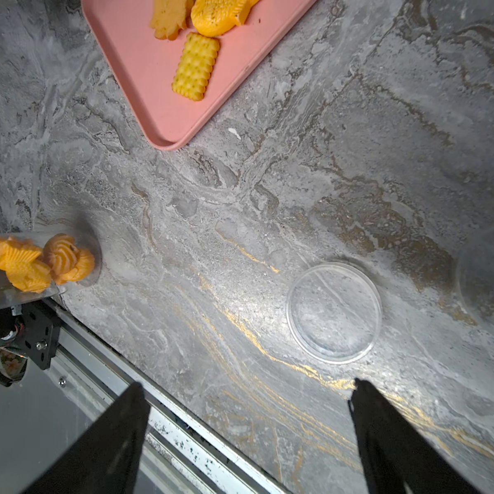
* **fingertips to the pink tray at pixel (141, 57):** 11.1 cm left, 11.8 cm up, 25.5 cm forward
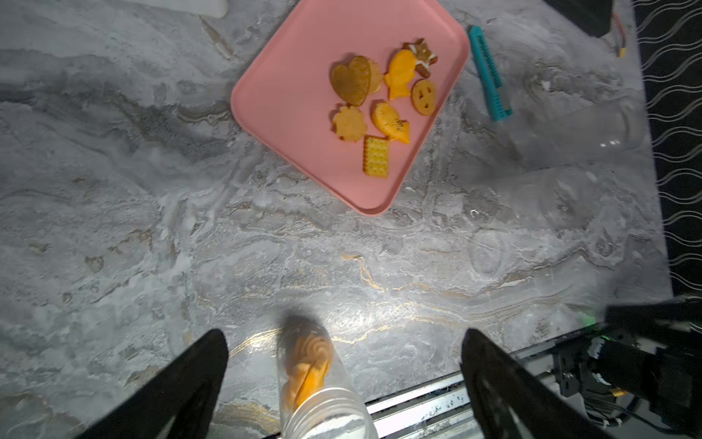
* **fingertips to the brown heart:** 0.5 cm right, 8.6 cm up, 26.9 cm forward
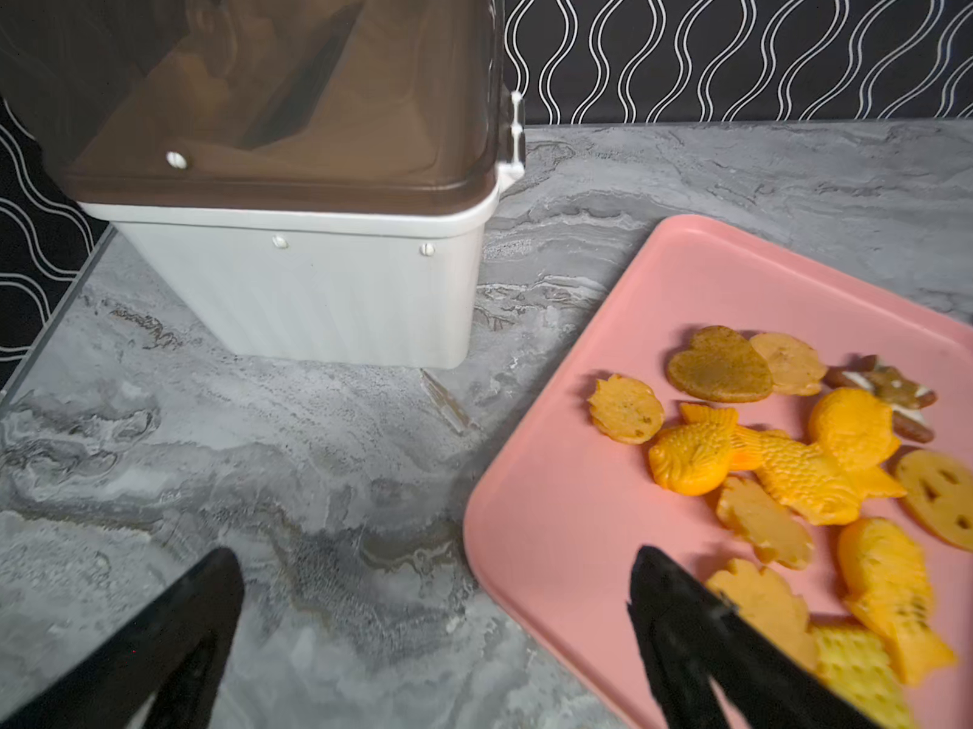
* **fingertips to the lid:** 5.4 cm left, 9.3 cm up, 8.8 cm forward
